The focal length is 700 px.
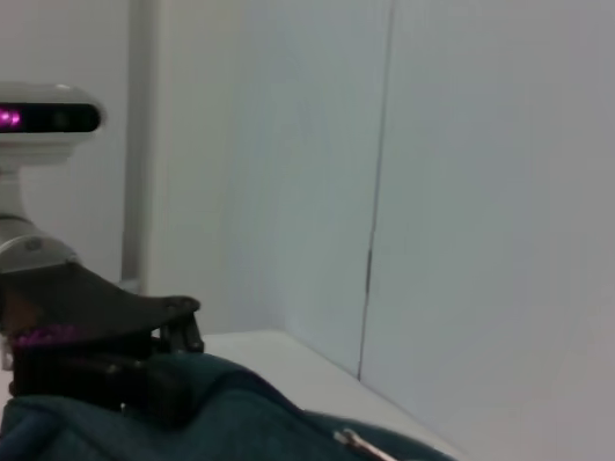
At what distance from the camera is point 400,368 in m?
0.711

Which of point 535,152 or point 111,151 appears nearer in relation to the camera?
point 535,152

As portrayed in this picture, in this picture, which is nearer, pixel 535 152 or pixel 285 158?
pixel 535 152

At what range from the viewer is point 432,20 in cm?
65.2

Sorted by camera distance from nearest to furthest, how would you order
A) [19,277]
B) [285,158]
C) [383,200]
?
[19,277] < [383,200] < [285,158]

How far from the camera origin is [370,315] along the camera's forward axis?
75.1cm

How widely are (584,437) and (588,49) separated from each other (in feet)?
0.937

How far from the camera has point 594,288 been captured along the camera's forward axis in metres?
0.520

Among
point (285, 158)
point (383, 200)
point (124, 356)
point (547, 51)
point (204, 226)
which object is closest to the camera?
point (124, 356)

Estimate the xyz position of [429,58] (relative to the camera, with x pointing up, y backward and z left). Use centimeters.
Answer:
(16.2, -65.9, -11.4)

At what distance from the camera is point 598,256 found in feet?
1.695

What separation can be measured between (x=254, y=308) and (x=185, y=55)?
0.447m

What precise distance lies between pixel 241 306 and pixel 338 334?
0.797 feet

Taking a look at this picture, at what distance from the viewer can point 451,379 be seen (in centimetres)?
65.2

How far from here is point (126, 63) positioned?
1289 mm

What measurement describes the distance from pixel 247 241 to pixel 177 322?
658 mm

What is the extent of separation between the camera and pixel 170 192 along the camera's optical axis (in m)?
1.221

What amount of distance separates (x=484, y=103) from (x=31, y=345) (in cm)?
43.7

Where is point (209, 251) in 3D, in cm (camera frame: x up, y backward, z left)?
(-3.4, -109.3, 15.4)

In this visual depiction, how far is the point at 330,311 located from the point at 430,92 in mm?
286

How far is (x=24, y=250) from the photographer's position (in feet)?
1.273

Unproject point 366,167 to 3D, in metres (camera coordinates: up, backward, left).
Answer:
(0.067, -0.746, -0.063)

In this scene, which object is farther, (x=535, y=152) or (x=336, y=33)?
(x=336, y=33)
